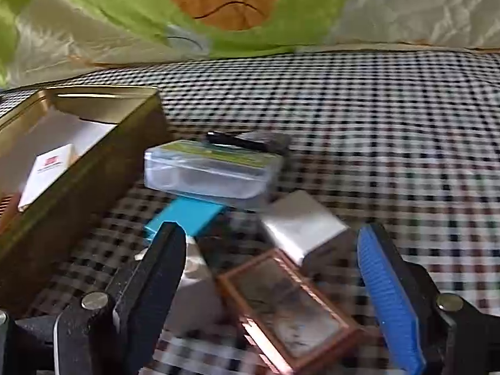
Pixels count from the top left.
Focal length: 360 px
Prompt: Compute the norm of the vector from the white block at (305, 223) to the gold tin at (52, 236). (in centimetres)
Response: About 16.4 centimetres, straight-line.

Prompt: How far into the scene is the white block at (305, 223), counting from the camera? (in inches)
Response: Somewhere near 7.8 inches.

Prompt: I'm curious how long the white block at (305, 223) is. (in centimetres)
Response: Roughly 5.1 centimetres.

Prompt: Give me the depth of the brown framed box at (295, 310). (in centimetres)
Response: It's about 15.4 centimetres away.

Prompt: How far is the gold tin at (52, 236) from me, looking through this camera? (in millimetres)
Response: 202 millimetres from the camera.

